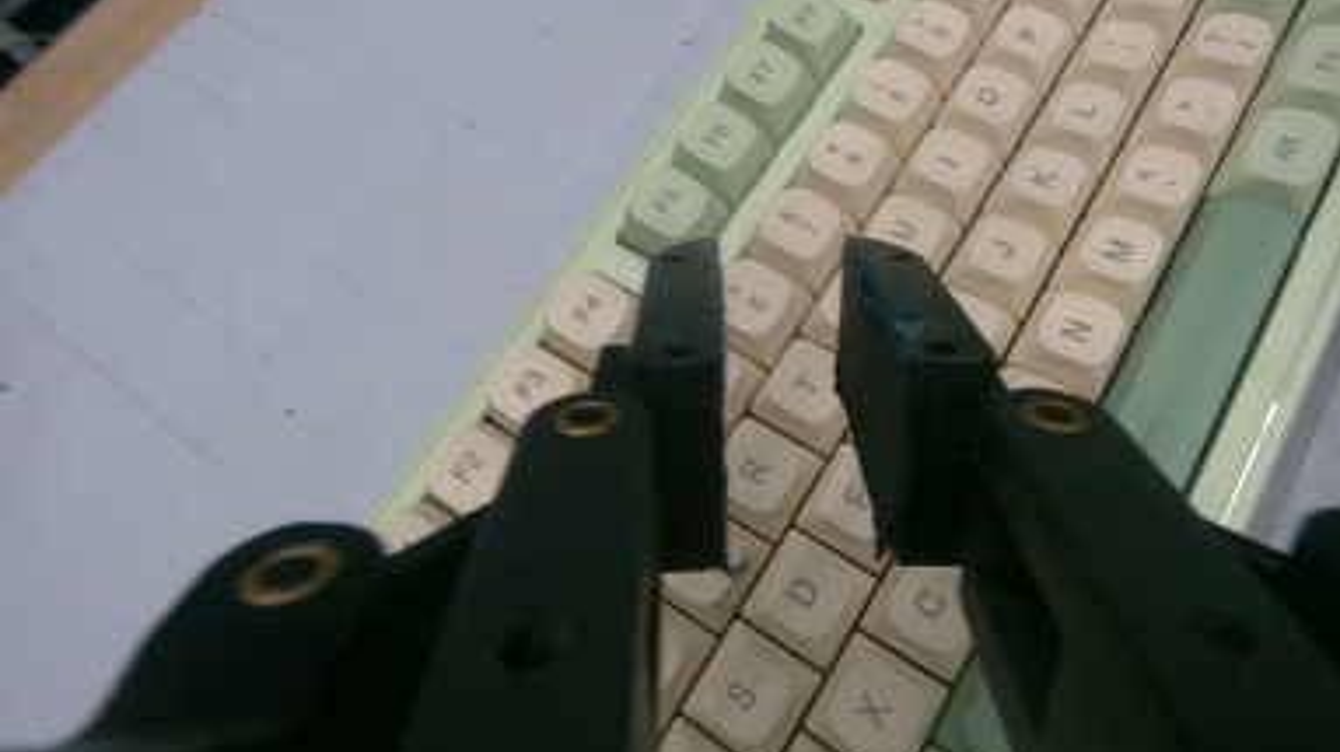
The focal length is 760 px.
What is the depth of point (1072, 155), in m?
0.157
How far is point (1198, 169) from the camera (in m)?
0.147
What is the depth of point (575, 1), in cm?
25.1
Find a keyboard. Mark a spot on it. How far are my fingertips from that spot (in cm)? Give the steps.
Where the fingertips would meet: pixel (776, 321), depth ≈ 10.8 cm
Keyboard: pixel (1100, 113), depth ≈ 15.6 cm
Forward = object depth - fingertip depth = 15.6 - 10.8 = 4.8 cm
Right of the fingertips ≈ 6.9 cm
Down from the fingertips ≈ -4.5 cm
Total distance = sqrt(forward^2 + right^2 + down^2) = sqrt(4.8^2 + 6.9^2 + (-4.5)^2) = 9.5 cm
